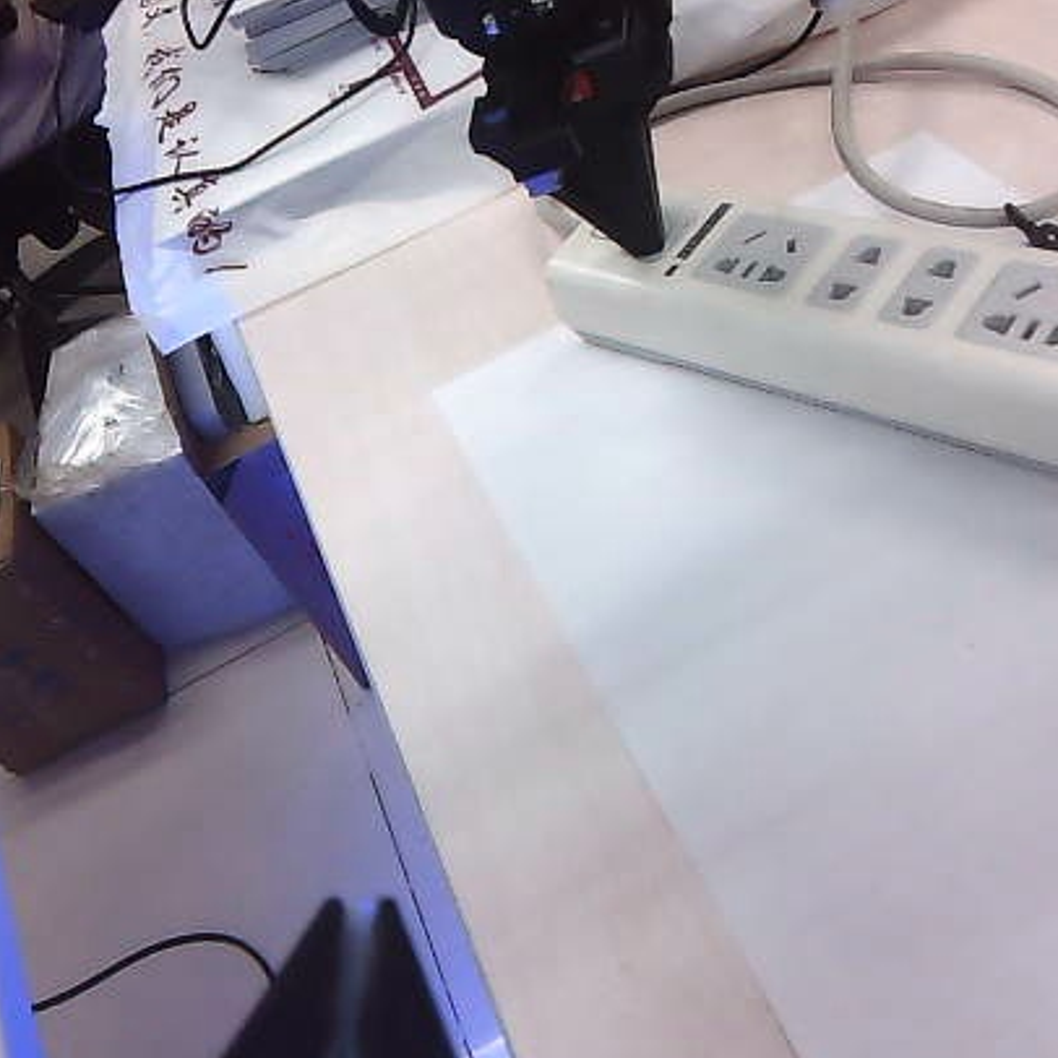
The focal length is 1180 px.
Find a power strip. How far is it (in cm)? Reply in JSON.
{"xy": [960, 337], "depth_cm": 33.0}
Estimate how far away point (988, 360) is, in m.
0.322
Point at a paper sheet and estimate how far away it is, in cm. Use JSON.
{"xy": [861, 639], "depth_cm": 31.8}
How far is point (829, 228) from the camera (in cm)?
37.9
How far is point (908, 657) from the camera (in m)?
0.310
